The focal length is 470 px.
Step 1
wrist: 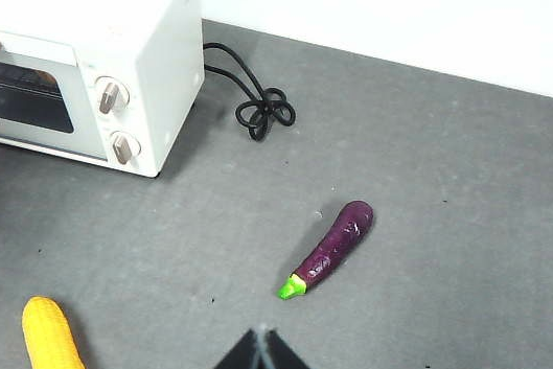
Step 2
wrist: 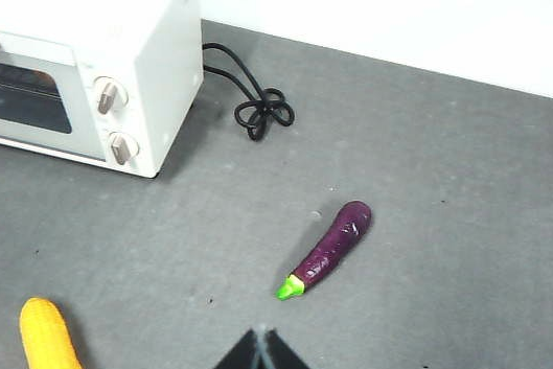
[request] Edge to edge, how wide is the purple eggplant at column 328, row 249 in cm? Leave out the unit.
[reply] 3.5
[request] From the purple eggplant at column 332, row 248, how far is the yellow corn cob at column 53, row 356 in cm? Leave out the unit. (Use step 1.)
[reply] 31.4
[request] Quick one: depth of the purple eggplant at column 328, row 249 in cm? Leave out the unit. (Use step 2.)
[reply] 54.7
